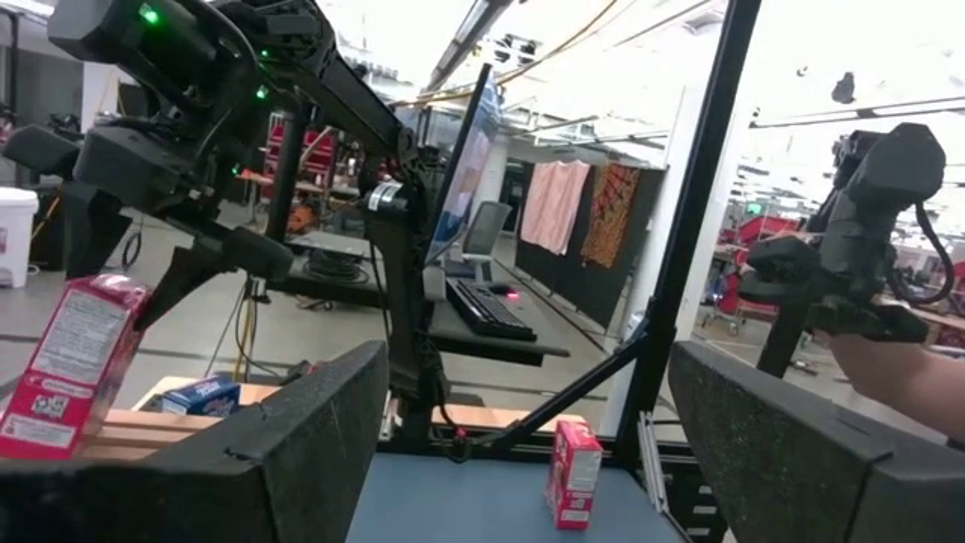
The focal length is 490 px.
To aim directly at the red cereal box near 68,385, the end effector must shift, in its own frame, down.
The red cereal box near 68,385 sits 36.5 cm from the gripper's fingertips.
